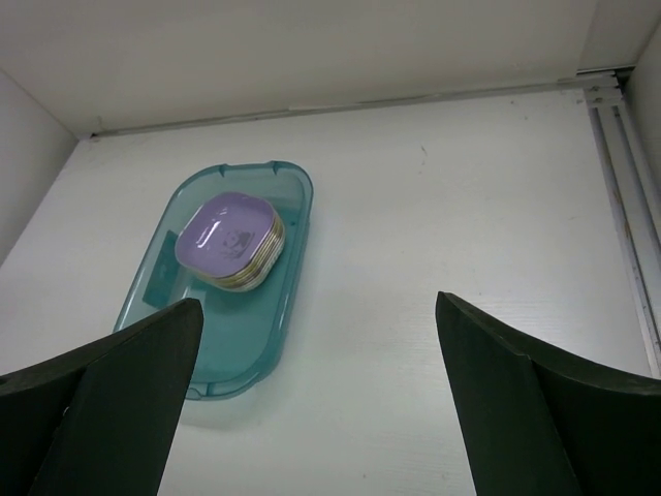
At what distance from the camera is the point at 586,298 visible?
0.502 m

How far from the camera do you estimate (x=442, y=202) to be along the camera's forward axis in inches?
24.76

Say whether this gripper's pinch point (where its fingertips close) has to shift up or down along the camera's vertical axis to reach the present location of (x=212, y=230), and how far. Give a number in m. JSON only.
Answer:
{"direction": "up", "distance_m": 0.051}

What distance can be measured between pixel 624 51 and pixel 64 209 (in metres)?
1.092

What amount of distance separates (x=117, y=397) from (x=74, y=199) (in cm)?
93.6

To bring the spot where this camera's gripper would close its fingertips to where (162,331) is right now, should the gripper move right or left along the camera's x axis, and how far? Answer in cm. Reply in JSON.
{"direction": "left", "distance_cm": 4.3}

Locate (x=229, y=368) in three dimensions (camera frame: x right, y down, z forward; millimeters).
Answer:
(-145, 165, 574)

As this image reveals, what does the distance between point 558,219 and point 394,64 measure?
39.6 centimetres

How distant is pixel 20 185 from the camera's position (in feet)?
2.986

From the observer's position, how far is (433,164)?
671 mm

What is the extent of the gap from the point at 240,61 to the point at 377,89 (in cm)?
26.9

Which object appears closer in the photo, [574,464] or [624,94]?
[574,464]

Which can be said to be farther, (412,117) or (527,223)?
(412,117)

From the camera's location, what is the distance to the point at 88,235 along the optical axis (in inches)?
31.39

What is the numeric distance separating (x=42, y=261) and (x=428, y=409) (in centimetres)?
76.5

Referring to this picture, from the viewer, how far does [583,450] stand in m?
0.062

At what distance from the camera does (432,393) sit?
49.0 cm

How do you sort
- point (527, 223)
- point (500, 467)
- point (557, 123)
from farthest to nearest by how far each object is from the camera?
1. point (557, 123)
2. point (527, 223)
3. point (500, 467)

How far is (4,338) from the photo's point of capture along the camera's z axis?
0.711 m

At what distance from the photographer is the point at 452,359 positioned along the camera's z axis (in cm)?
13.0

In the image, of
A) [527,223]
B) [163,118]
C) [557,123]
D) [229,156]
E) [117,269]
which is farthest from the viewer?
[163,118]

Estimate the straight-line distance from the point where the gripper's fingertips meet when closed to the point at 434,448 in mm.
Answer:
390

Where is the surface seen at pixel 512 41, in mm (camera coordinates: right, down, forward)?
(298, -346, 668)

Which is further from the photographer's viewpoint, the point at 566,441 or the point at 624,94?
the point at 624,94

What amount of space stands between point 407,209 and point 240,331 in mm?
314

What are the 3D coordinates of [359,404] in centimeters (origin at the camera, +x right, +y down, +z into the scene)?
(3.4, 19.0, 50.4)

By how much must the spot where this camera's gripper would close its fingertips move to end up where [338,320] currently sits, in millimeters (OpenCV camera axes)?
(13, 78, 421)
